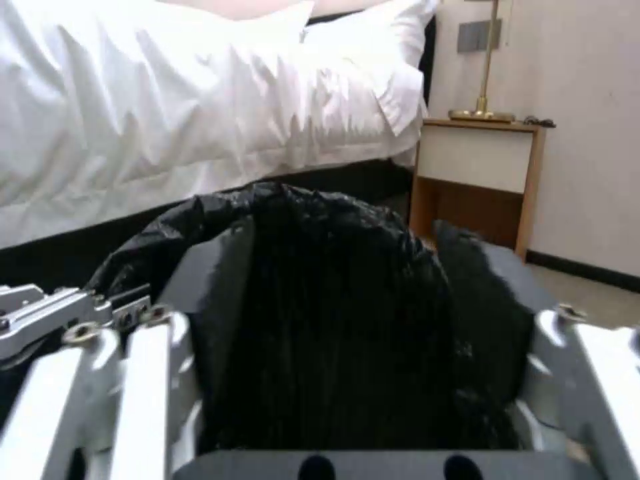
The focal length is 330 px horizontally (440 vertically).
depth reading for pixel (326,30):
66.7 in
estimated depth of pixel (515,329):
3.4 in
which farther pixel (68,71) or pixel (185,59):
pixel (185,59)
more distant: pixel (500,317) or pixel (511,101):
pixel (511,101)
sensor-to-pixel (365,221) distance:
8.6 in
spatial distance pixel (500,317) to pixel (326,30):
71.3 in
